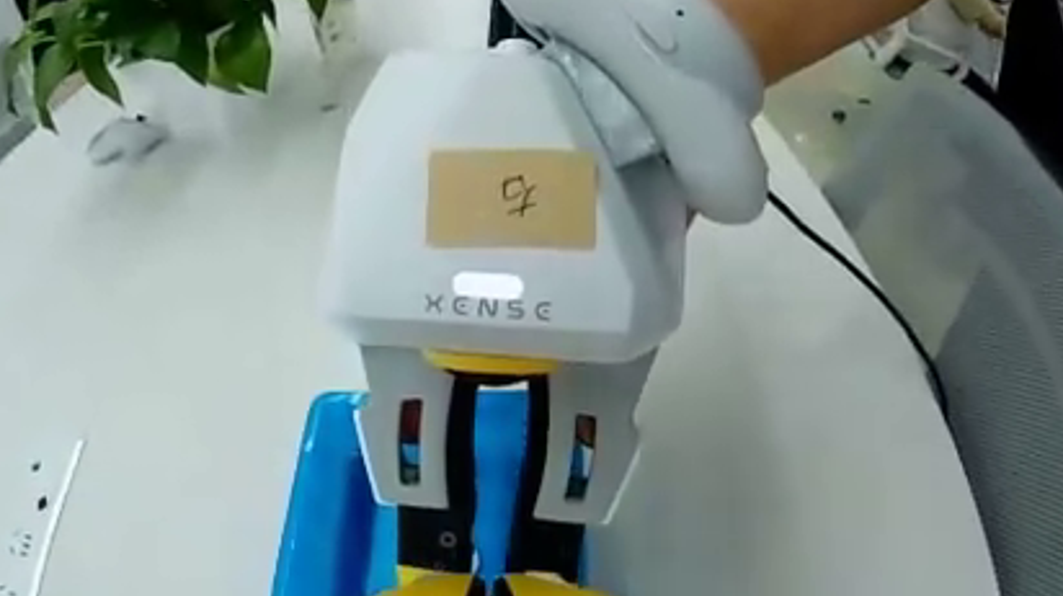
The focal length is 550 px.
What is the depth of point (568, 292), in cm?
7.9
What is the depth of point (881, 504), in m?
0.23
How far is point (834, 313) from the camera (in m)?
0.33
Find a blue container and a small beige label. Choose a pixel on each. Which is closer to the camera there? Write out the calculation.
Blue container: at (339, 540), depth ≈ 24.0 cm
Small beige label: at (512, 199), depth ≈ 7.9 cm
Comparison: 7.9 < 24.0
Answer: small beige label
